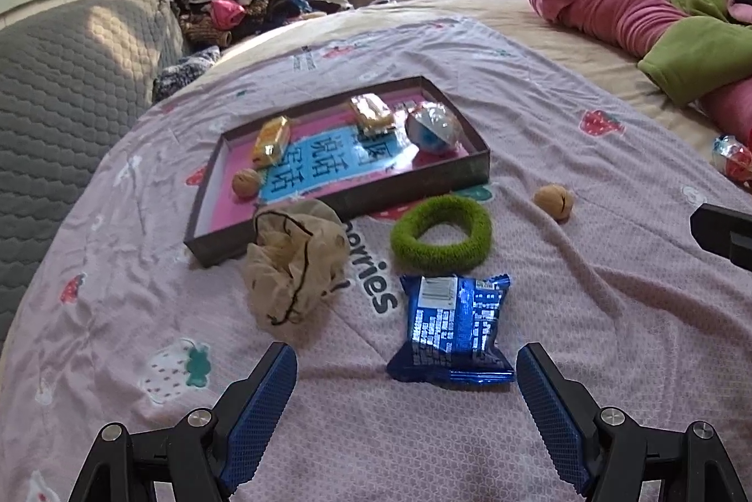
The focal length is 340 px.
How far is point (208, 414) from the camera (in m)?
0.071
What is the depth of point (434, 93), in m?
0.416
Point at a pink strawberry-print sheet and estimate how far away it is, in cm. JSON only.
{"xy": [382, 487], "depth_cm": 14.6}
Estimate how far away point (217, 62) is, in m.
1.067
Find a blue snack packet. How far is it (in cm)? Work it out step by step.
Position in the image: (453, 312)
Edge pixels: (449, 276), (451, 383)
Size in the image = sqrt((451 - 449)^2 + (383 - 276)^2) = 107 px
Real size: about 6.3 cm
Depth = focal length * real size / size in the image = 340 * 6.3 / 107 = 20.0 cm
